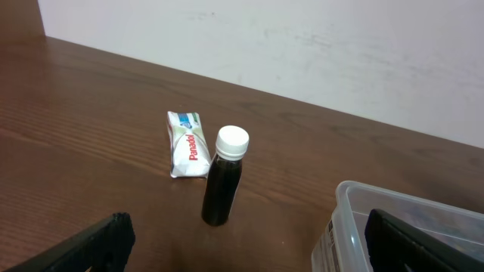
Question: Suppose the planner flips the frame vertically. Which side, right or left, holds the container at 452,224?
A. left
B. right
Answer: B

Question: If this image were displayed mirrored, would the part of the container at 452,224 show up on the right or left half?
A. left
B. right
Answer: A

